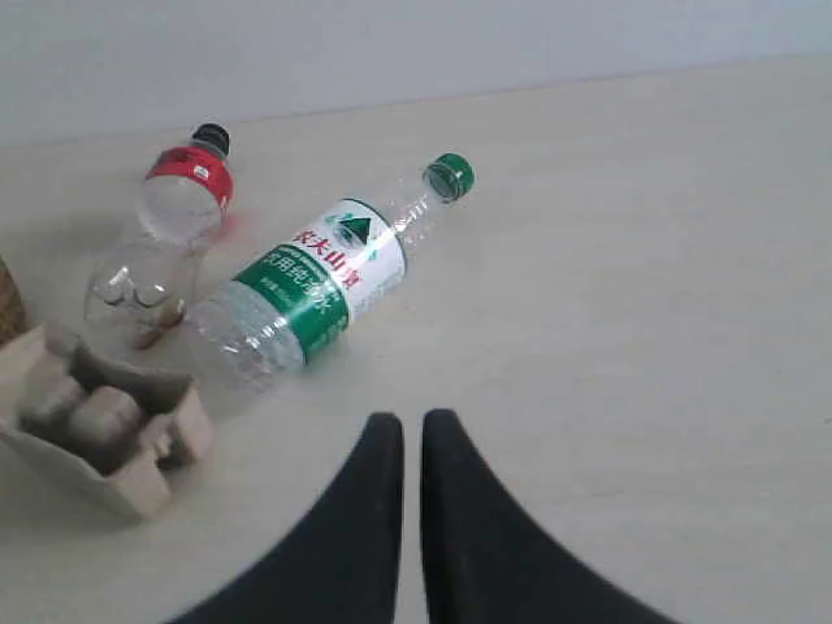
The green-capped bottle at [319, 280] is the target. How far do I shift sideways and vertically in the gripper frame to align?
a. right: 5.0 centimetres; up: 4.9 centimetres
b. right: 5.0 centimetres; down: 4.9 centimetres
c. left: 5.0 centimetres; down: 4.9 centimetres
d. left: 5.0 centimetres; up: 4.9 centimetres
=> c. left: 5.0 centimetres; down: 4.9 centimetres
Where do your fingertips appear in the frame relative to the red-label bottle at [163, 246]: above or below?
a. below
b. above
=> a. below
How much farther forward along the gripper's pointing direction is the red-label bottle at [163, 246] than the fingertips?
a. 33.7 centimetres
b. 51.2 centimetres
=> a. 33.7 centimetres
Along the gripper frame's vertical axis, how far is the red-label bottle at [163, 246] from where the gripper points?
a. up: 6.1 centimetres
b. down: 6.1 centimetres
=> b. down: 6.1 centimetres
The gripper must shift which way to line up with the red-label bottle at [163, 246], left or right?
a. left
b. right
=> a. left
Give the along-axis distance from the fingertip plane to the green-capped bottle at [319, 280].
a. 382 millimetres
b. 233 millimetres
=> b. 233 millimetres
